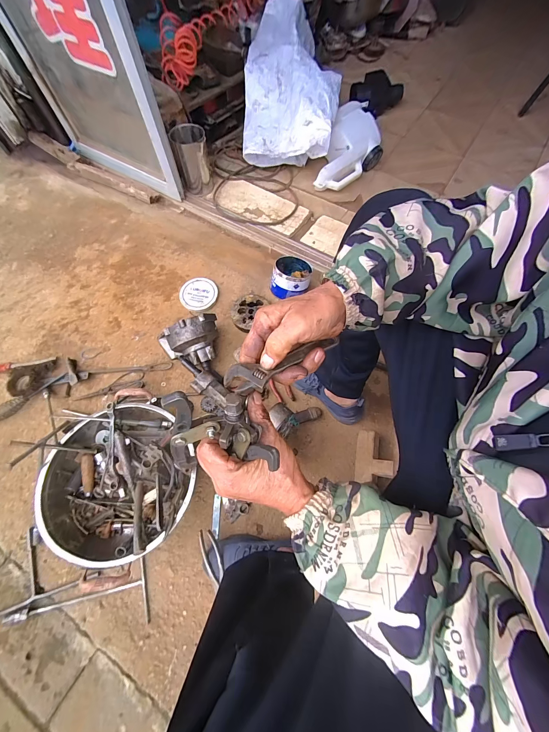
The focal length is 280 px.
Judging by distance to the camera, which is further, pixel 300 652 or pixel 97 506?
pixel 97 506

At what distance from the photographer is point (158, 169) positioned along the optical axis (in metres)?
1.26

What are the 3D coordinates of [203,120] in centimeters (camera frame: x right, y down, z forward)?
(-36.3, -125.3, 143.6)

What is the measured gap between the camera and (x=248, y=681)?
9.29 inches

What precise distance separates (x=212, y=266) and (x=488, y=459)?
0.98 metres

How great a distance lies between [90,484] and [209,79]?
71.93 inches

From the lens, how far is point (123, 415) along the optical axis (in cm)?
68.8

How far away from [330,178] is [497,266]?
122.3 centimetres

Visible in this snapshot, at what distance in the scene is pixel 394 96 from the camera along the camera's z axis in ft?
5.53

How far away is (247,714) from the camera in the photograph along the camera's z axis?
220 mm

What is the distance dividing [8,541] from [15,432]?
0.27 m

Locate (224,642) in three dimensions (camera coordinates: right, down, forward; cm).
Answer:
(-5.8, 31.8, 32.4)

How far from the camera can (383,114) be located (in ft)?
5.45

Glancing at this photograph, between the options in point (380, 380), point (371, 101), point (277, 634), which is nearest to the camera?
point (277, 634)

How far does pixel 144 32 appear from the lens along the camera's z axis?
5.145 feet

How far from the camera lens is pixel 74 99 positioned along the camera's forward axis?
124.8 cm

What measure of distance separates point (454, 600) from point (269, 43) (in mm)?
2261

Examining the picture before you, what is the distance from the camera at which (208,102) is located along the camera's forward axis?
54.64 inches

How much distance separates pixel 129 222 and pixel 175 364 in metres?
0.69

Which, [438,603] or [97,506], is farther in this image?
[97,506]

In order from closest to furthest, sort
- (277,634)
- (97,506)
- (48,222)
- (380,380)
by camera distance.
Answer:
(277,634) < (97,506) < (380,380) < (48,222)

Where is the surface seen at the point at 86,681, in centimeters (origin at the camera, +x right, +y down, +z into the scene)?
(-38.5, 64.6, 57.6)

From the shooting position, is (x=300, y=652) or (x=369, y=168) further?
(x=369, y=168)
